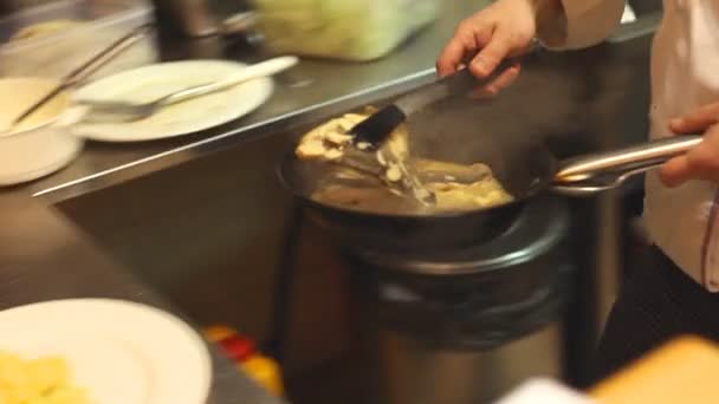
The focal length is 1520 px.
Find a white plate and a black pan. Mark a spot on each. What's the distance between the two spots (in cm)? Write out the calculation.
White plate: at (177, 112), depth ≈ 181.3 cm
Black pan: at (487, 221), depth ≈ 178.4 cm
Offset across the image ≈ 38.9 cm
Depth offset = 181.3 - 178.4 = 2.9 cm
Straight-line distance = √(offset across the image² + depth offset²) = √(38.9² + 2.9²) = 39.0 cm
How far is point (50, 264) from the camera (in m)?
1.514
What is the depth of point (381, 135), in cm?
172.0
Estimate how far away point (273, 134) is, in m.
1.819
